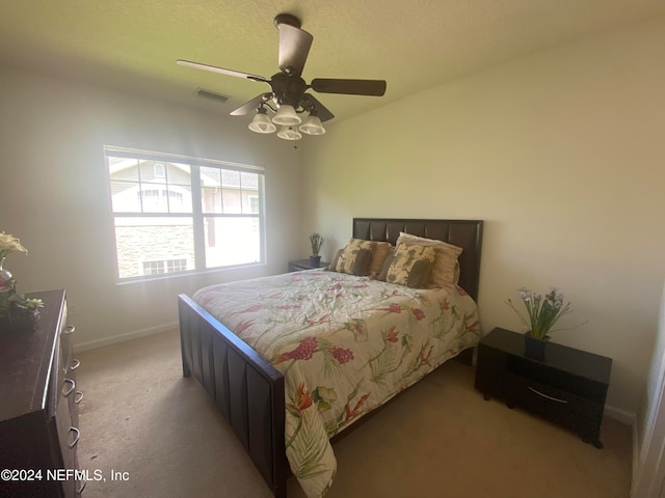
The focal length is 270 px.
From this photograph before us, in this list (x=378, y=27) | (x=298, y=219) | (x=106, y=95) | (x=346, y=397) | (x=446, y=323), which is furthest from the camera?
(x=298, y=219)

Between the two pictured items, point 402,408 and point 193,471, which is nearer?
point 193,471

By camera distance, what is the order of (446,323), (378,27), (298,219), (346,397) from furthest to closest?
(298,219), (446,323), (378,27), (346,397)

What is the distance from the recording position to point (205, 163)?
3393mm

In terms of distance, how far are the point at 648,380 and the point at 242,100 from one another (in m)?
4.12

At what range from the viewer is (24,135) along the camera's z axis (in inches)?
91.7

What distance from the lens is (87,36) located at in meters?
1.89

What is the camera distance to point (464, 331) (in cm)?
234

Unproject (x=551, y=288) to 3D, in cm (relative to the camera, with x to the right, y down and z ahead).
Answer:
(171, 31, 208)

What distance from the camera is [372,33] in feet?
6.07

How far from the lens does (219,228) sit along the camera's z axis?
3.70 meters

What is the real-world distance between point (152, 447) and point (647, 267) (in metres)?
3.30

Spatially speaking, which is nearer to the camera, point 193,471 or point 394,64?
point 193,471

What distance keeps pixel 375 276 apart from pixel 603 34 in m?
2.39

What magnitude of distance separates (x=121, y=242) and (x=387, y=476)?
3.29m

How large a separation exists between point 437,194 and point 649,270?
156 centimetres

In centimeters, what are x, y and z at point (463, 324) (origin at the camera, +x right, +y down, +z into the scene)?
(115, 66, 233)

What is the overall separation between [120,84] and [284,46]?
223 cm

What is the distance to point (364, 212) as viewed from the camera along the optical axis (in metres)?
3.45

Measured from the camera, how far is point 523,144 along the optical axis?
2.17 m

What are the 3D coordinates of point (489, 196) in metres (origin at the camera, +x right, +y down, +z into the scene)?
(1.41, -0.47, 2.38)

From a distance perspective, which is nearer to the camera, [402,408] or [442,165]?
[402,408]

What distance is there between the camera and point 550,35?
185 cm
